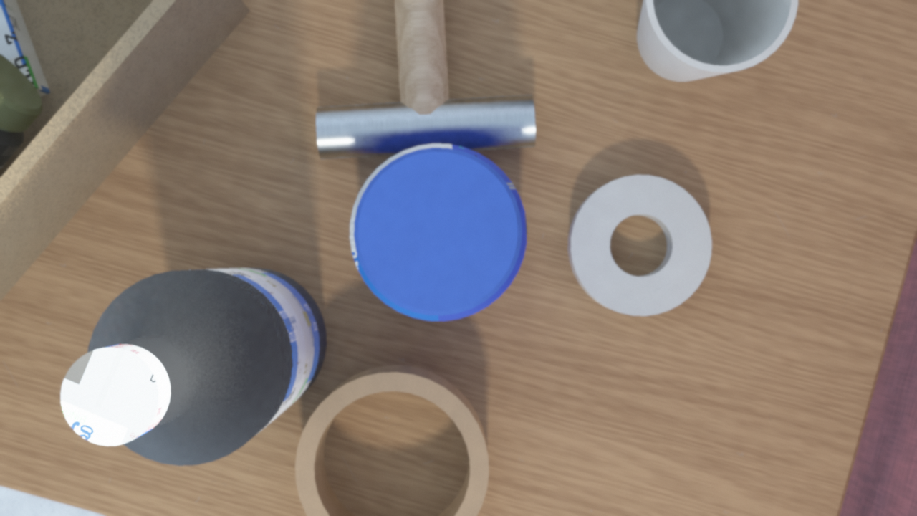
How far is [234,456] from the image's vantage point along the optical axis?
728mm

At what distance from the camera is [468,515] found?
680 millimetres

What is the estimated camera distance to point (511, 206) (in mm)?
629

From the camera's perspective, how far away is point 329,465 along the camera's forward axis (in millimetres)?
728

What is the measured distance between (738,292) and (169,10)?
0.322 metres

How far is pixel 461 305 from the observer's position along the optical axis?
62.8 cm

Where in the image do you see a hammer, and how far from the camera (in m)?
(424, 102), 0.703 m

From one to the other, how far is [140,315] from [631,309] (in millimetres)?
286

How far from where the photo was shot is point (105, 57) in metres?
0.608

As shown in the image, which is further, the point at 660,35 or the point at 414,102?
the point at 414,102

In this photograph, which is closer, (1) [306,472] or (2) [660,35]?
(2) [660,35]

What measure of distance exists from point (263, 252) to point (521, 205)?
0.509 ft

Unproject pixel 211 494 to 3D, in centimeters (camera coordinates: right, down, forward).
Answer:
(-12.9, 12.3, 72.8)

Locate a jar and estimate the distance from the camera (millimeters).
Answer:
(438, 232), 629 millimeters

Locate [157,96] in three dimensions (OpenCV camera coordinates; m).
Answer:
(-0.150, -0.081, 0.697)

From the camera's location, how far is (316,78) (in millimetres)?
728

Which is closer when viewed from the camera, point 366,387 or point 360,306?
point 366,387

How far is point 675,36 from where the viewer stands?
0.724 m

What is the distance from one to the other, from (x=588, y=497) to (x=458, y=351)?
0.102 meters
